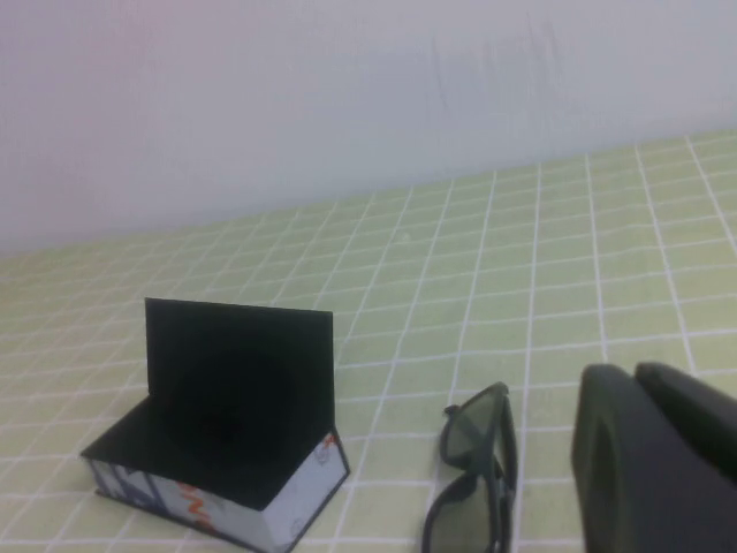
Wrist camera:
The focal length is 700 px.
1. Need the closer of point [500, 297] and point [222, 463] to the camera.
point [222, 463]
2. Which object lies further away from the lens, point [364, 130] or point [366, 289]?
point [364, 130]
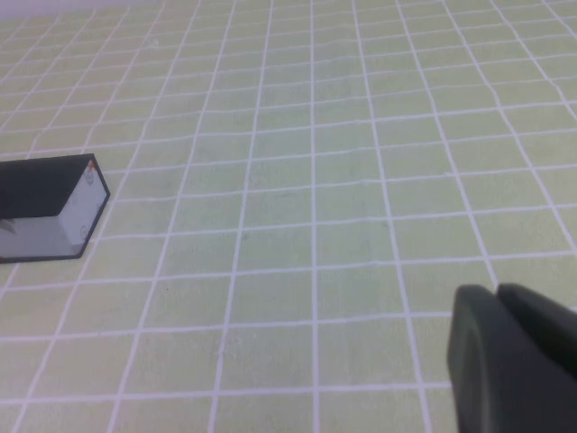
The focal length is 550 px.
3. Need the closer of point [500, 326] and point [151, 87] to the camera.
point [500, 326]
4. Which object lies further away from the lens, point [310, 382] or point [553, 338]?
point [310, 382]
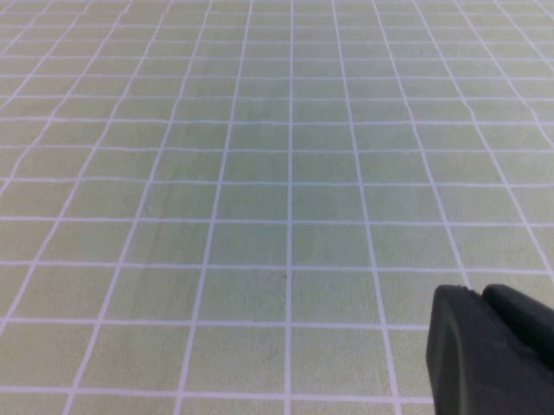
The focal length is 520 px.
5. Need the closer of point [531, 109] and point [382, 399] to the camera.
point [382, 399]
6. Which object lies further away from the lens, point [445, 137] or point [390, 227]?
point [445, 137]
